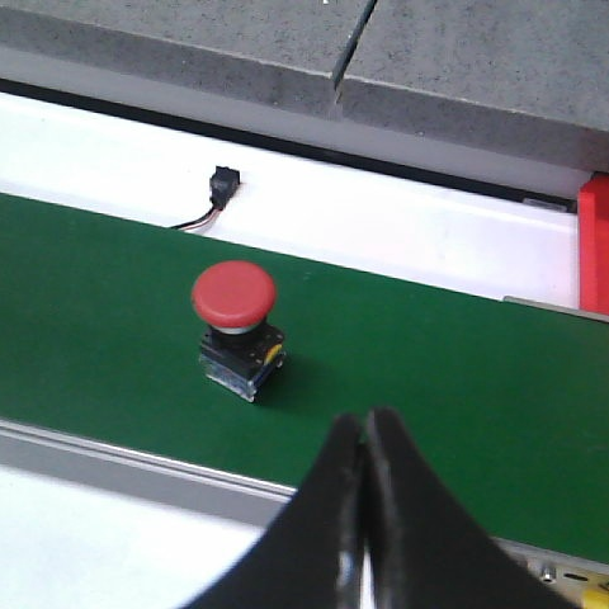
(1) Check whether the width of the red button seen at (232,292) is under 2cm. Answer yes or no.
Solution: no
